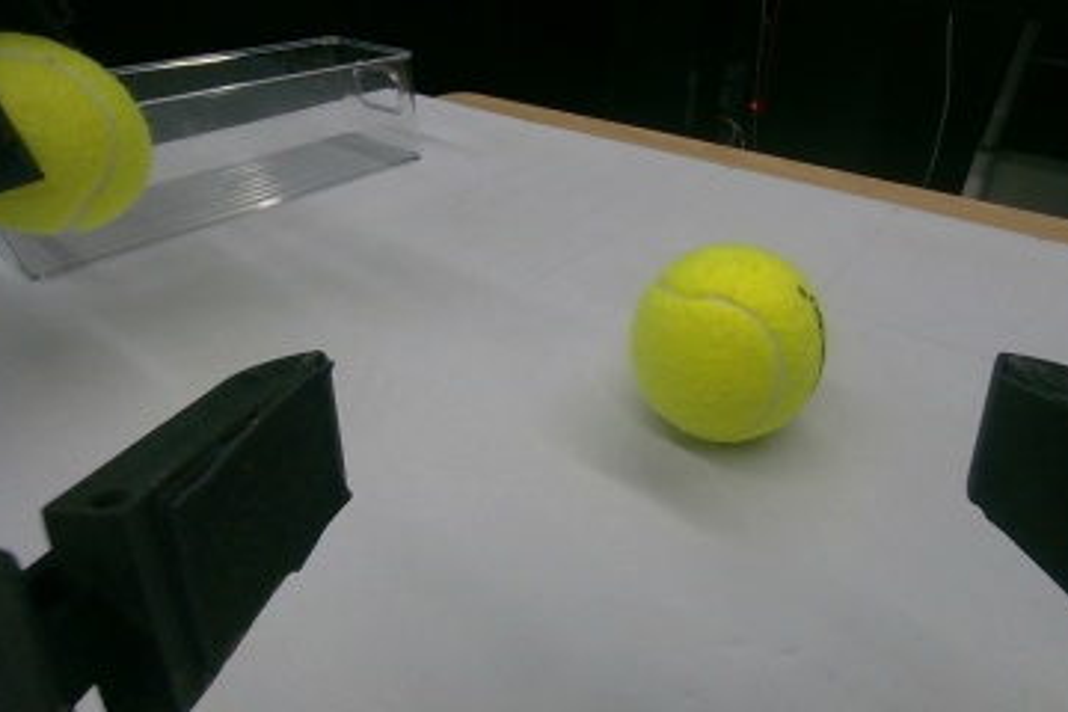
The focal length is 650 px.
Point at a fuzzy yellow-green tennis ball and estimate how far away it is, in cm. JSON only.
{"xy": [72, 111], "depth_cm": 20.9}
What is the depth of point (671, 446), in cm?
22.7
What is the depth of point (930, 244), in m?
0.363
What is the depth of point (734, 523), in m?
0.199
